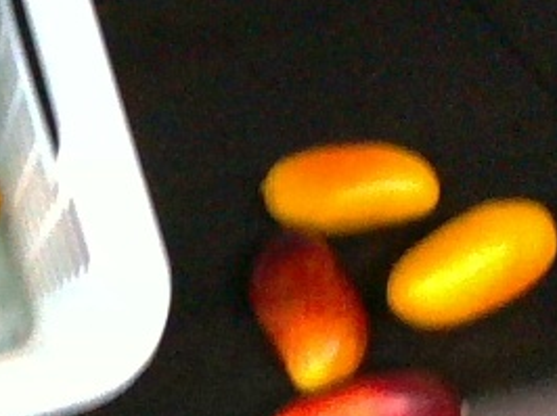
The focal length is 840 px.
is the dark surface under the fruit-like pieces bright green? No, that surface is black or very dark, not green.
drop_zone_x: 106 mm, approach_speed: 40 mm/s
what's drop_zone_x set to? drop_zone_x is set to 106 mm.
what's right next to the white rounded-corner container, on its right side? Some small oval pieces that look like grape tomatoes are lying to the right of the white container.
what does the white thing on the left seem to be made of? Looks like plastic
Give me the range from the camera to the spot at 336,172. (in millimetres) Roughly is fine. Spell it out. Five hundred seventy-eight millimetres
